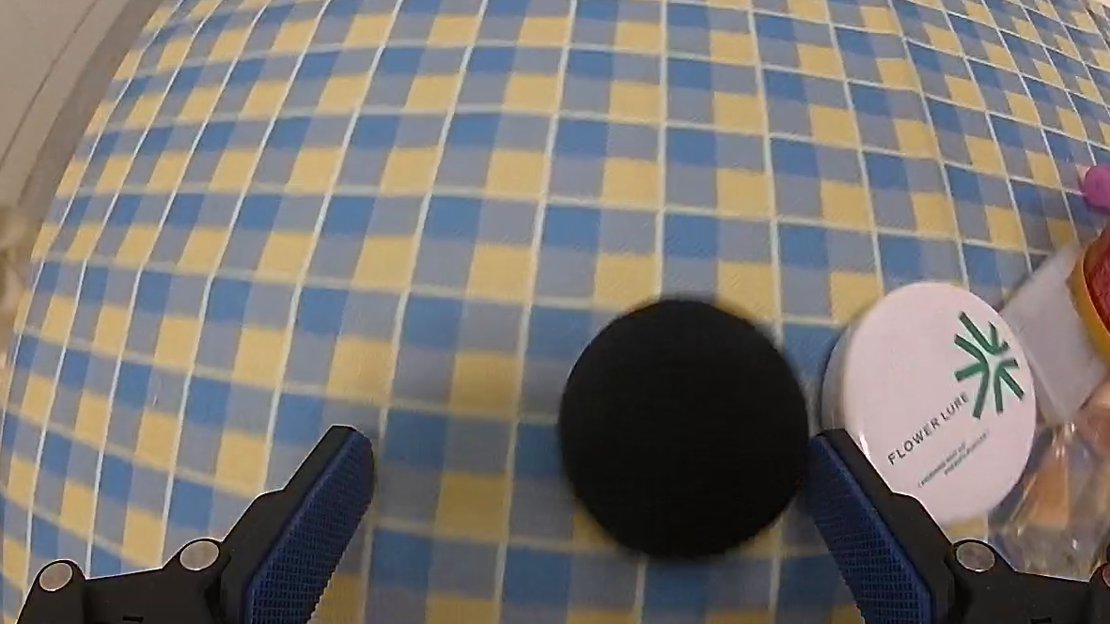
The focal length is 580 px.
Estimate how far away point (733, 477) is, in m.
0.109
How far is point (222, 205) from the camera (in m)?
0.145
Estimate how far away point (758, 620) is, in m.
0.106
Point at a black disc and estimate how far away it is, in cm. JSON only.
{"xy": [680, 415], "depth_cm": 11.3}
